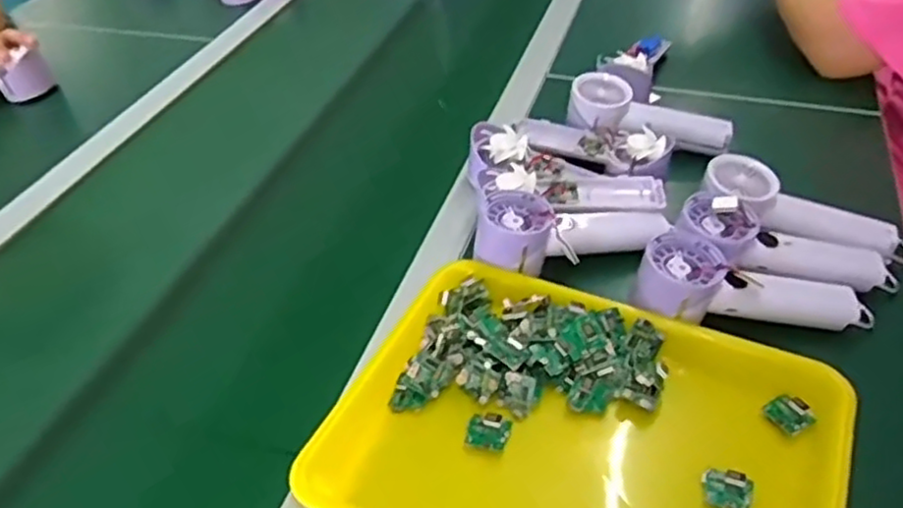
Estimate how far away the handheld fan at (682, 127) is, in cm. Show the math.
Opposite edges: (569, 94), (733, 130)
Real size ≈ 17.9 cm
Apparent size = √((733 − 569)² + (130 − 94)²) = 168 px
Focal length ≈ 690 px
Depth = focal length × real size ÷ apparent size = 690 × 17.9 ÷ 168 = 73.5 cm
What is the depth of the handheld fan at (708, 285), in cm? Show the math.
Opposite edges: (644, 250), (872, 327)
Real size ≈ 19.7 cm
Apparent size = √((872 − 644)² + (327 − 250)²) = 241 px
Depth = focal length × real size ÷ apparent size = 690 × 19.7 ÷ 241 = 56.4 cm
